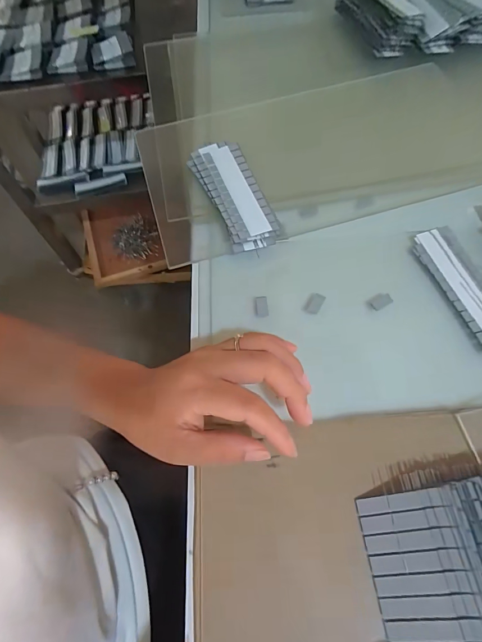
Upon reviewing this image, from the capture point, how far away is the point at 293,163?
1.883 ft

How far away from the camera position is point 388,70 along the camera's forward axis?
458mm

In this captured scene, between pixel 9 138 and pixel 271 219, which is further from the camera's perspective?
pixel 9 138

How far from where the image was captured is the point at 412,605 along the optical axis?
202 millimetres

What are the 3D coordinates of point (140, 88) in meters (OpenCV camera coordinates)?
(-0.197, -0.457, 0.687)

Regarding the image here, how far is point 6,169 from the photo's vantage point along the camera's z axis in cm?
79.7

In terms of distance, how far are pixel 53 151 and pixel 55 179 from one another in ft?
0.531

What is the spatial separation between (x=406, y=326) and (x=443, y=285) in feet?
0.185

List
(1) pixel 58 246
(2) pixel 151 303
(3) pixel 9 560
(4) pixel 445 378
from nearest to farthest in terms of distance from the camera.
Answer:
(3) pixel 9 560 → (4) pixel 445 378 → (1) pixel 58 246 → (2) pixel 151 303

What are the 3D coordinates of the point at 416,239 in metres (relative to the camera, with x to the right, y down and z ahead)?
(0.166, -0.077, 0.331)

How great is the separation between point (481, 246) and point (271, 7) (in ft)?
1.719

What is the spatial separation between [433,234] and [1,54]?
88.8 cm

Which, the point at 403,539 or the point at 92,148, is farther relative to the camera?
the point at 92,148

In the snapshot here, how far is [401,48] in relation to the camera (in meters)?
0.452

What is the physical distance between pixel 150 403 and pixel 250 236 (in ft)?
0.571

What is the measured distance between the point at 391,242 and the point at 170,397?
0.254 meters

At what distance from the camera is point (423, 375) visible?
0.920 ft

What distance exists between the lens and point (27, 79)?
66.4cm

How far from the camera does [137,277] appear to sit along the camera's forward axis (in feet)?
3.366

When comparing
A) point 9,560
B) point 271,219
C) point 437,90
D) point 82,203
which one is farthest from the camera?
point 82,203

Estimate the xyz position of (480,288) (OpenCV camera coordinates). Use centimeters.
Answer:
(21.1, -2.9, 30.8)

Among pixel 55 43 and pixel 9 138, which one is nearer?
pixel 55 43

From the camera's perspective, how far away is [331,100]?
0.468m
